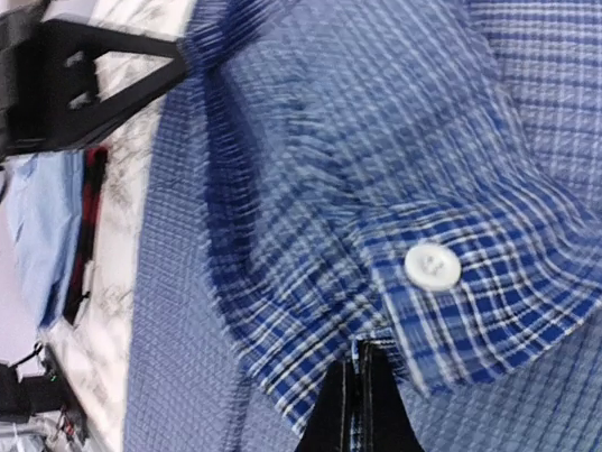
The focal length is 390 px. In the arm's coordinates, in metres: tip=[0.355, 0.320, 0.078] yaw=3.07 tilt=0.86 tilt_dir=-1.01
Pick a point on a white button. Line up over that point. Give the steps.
White button: at (432, 266)
Spot straight below the gripper: (433, 335)
Error right in the image ≈ 0.012 m
Error up in the image ≈ 0.029 m
Image right, in the arm's axes = (cos(yaw), sin(yaw)) = (cos(3.07), sin(3.07)) = (-0.997, 0.072)
Image up, in the arm's axes = (-sin(yaw), cos(yaw)) = (-0.072, -0.997)
Move = error right × image right + error up × image up = 0.012 × (-0.997, 0.072) + 0.029 × (-0.072, -0.997) = (-0.014, -0.028) m
Target = tip + move = (0.355, 0.320) + (-0.014, -0.028) = (0.341, 0.292) m
Length of the move = √((-0.014)² + (-0.028)²) = 0.031 m
Lined up before moving (within 0.02 m)? 0.031 ≥ 0.02, so no
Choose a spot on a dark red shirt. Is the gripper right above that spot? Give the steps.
Dark red shirt: at (94, 190)
Spot straight below the gripper: (433, 335)
Error right in the image ≈ -0.351 m
Error up in the image ≈ 0.098 m
Image right, in the arm's axes = (cos(yaw), sin(yaw)) = (cos(3.07), sin(3.07)) = (-0.997, 0.072)
Image up, in the arm's axes = (-sin(yaw), cos(yaw)) = (-0.072, -0.997)
Move = error right × image right + error up × image up = -0.351 × (-0.997, 0.072) + 0.098 × (-0.072, -0.997) = (0.343, -0.123) m
Target = tip + move = (0.355, 0.320) + (0.343, -0.123) = (0.698, 0.197) m
Length of the move = √(0.343² + (-0.123)²) = 0.364 m
Lined up (within 0.02 m)? 0.364 ≥ 0.02, so no
